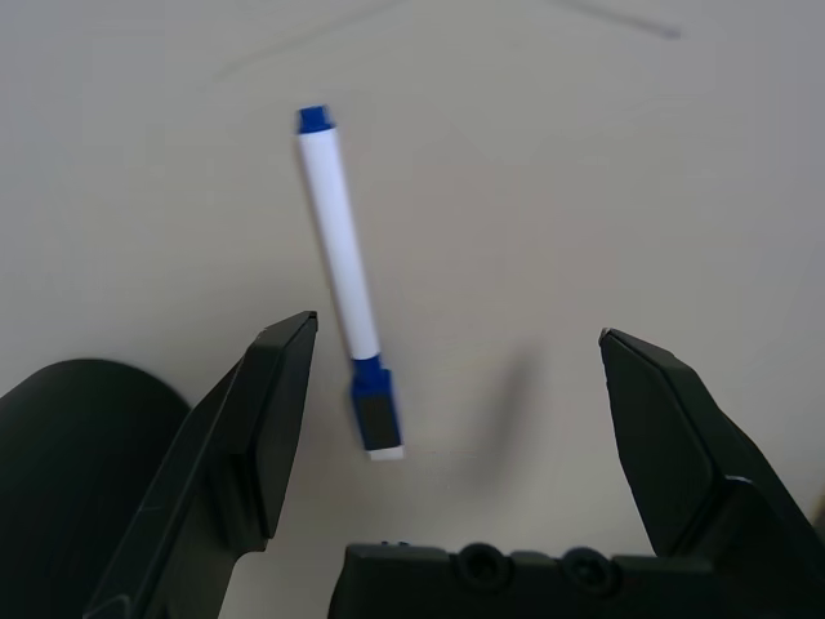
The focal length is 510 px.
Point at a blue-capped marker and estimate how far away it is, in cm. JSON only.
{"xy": [374, 400], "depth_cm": 18.3}
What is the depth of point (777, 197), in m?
0.168
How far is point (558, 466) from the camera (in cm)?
21.0
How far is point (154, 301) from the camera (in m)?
0.165
